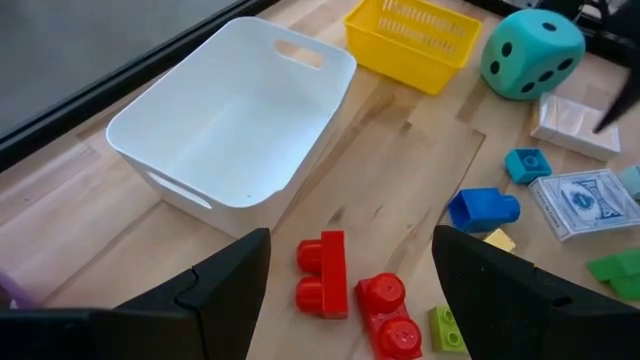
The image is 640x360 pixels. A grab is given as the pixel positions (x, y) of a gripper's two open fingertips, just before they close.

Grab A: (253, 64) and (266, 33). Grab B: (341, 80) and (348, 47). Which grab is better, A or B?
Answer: A

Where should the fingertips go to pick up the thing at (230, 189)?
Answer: [[282, 159], [331, 179]]

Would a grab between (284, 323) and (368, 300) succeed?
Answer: No

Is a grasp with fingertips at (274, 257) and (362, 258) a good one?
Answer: No

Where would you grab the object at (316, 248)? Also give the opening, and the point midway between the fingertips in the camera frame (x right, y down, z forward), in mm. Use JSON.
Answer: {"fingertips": [[282, 280], [354, 278]], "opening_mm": 59, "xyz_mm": [-3, 79, 266]}

